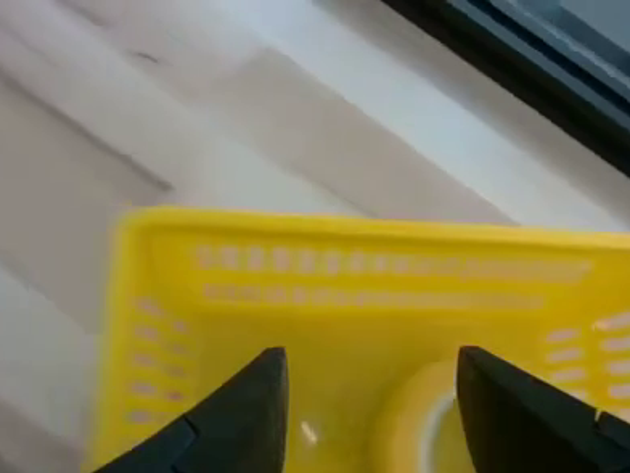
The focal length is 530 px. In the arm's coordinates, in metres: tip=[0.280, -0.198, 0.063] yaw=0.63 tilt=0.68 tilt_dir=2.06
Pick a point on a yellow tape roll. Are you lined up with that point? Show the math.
Yellow tape roll: at (442, 459)
Where the gripper would land, going straight down: (342, 413)
Gap right in the image ≈ 0.032 m
Gap up in the image ≈ -0.015 m
Image right, in the arm's axes = (cos(yaw), sin(yaw)) = (cos(0.63), sin(0.63)) = (0.808, 0.589)
Image up, in the arm's axes = (-sin(yaw), cos(yaw)) = (-0.589, 0.808)
Move = gap right × image right + gap up × image up = 0.032 × (0.808, 0.589) + (-0.015) × (-0.589, 0.808) = (0.035, 0.007) m
Target = tip + move = (0.280, -0.198) + (0.035, 0.007) = (0.315, -0.191) m
Length of the move = √(0.035² + 0.007²) = 0.036 m
Lined up (within 0.02 m)? 0.036 ≥ 0.02, so no
